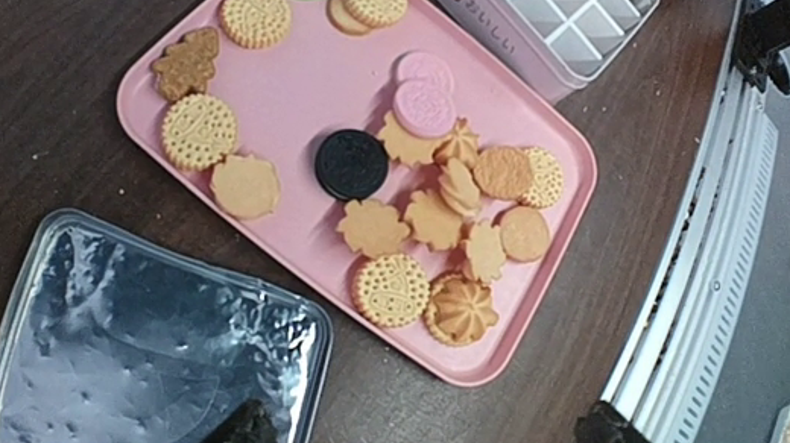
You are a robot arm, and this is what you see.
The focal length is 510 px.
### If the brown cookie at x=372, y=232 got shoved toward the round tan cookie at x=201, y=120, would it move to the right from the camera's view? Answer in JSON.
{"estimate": "no"}

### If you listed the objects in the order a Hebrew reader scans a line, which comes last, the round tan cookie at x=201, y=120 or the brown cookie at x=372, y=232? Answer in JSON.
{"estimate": "the round tan cookie"}

